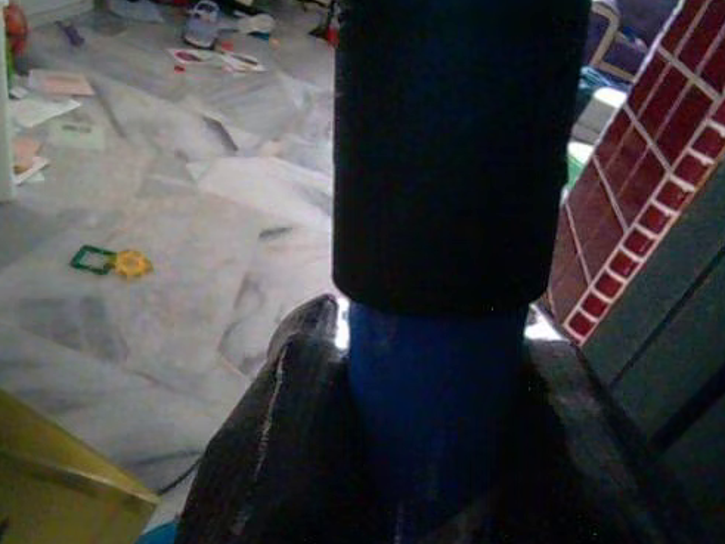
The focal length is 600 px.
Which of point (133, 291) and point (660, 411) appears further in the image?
point (133, 291)

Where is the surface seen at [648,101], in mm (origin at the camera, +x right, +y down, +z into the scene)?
(222, -132, 470)

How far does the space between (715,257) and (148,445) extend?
81.8 cm

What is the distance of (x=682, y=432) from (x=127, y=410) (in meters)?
0.81

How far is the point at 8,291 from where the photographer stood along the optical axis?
1.06m

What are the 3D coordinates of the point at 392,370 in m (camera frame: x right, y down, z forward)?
(0.003, 0.010, 0.063)

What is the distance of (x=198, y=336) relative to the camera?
111.3 cm

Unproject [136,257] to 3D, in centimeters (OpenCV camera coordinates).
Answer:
(-46.3, -2.8, 123.0)

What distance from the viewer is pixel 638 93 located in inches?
19.58

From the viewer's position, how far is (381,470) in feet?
0.23

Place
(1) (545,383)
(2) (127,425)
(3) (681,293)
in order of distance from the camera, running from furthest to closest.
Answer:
(2) (127,425)
(3) (681,293)
(1) (545,383)

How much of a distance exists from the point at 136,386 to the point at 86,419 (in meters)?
0.10

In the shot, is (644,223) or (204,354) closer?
(644,223)

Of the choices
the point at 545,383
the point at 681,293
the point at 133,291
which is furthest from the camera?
the point at 133,291

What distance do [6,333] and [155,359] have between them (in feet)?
0.80

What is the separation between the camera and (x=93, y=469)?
612 mm

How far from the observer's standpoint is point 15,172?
1321 millimetres

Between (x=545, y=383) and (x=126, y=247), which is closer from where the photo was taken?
(x=545, y=383)

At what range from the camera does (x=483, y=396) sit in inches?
2.58

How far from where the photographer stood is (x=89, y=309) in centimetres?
109.0

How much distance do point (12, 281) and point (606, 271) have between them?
104.3 centimetres

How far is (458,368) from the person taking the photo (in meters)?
0.06

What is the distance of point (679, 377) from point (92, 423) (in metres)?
0.83
